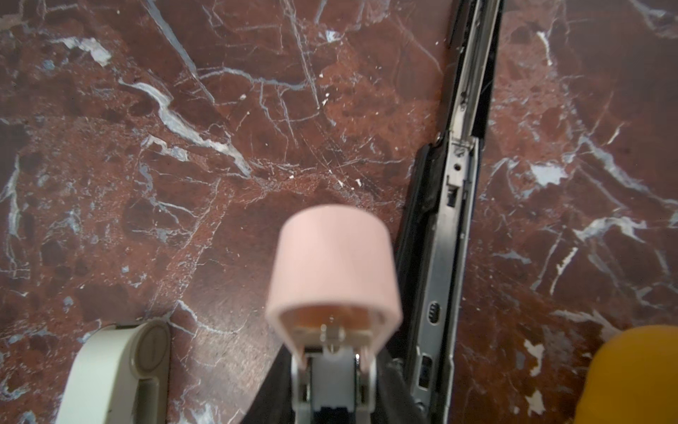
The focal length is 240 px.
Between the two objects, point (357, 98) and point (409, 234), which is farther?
point (357, 98)

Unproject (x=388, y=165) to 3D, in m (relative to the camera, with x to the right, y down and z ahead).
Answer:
(0.039, -0.030, 0.157)

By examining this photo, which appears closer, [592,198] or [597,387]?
[597,387]

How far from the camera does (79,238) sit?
156 mm

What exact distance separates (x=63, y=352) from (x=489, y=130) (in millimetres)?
297

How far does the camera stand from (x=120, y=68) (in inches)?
7.13

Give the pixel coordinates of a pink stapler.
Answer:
(332,264)

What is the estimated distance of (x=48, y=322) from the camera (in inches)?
5.75

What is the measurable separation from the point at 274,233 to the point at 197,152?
77mm

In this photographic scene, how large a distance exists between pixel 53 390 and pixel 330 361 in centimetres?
18.0

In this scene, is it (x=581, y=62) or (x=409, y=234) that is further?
(x=581, y=62)

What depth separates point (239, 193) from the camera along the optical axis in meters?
0.157

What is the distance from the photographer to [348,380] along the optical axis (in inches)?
2.78

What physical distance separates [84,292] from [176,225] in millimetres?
66

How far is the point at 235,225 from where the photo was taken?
0.502ft

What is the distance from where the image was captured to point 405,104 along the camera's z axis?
0.166 metres

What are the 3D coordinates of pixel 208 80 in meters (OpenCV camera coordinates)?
(-0.089, -0.092, 0.176)

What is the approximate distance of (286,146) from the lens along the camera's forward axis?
16.3cm
